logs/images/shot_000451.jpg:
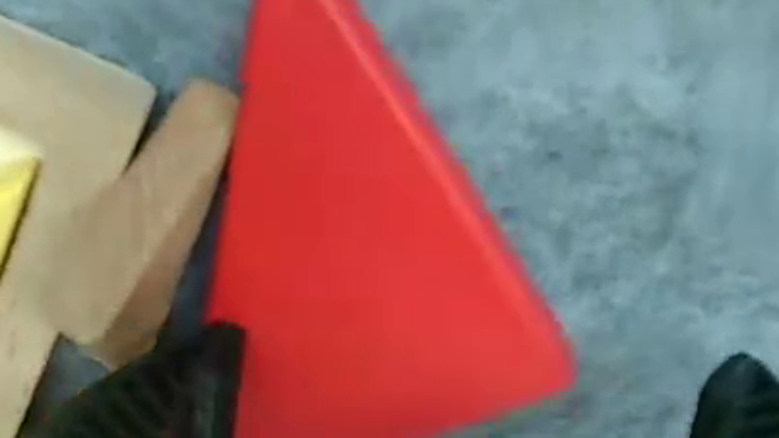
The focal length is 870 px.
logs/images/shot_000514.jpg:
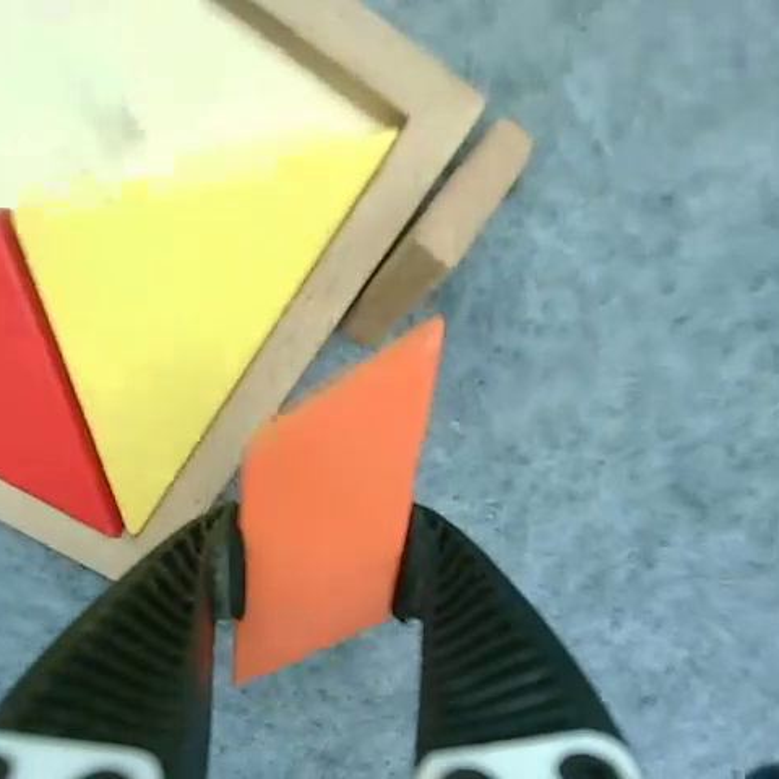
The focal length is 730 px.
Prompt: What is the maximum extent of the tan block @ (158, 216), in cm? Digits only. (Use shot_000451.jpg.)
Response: 3.4

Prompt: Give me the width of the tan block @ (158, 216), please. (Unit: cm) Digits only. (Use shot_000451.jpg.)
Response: 1.3

